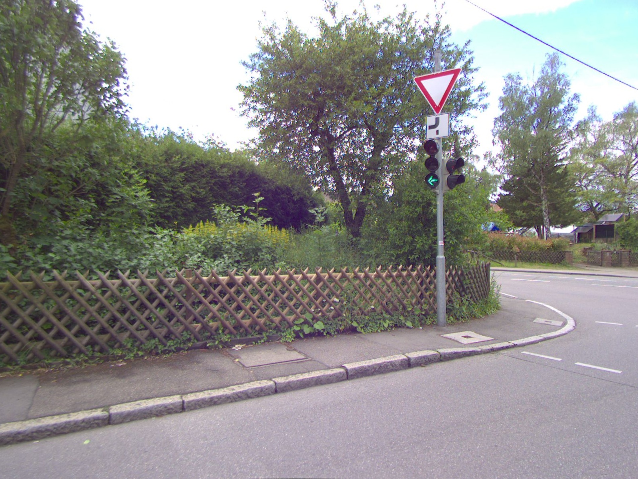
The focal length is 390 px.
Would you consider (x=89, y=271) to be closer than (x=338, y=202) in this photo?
Yes

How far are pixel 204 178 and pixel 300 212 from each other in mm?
4598

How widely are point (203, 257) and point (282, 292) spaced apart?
57.9 inches

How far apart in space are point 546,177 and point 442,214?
35115 millimetres

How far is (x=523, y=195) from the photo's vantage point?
41.6 metres

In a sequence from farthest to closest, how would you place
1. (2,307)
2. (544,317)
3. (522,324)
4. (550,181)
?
1. (550,181)
2. (544,317)
3. (522,324)
4. (2,307)

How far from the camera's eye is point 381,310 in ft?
22.5

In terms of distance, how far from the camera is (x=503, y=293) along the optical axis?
12185 millimetres

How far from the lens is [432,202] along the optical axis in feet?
26.8

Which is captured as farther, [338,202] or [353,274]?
[338,202]

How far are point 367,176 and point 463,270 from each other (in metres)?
3.26

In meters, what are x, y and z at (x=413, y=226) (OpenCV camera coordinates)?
(1.95, -0.26, 8.27)

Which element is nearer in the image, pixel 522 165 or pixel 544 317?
pixel 544 317

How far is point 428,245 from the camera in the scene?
836 cm

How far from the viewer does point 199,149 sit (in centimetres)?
993

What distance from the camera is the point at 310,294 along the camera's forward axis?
22.5ft

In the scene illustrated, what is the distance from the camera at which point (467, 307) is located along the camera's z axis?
833 cm

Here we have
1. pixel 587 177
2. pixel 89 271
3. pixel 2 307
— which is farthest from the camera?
pixel 587 177

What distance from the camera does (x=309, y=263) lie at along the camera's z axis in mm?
6858

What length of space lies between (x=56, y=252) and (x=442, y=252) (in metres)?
6.63

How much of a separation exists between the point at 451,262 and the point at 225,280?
17.6ft

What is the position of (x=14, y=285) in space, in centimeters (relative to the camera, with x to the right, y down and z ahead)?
(-328, 47, 408)

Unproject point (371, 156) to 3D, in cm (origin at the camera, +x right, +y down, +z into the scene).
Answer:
(114, -175, 875)
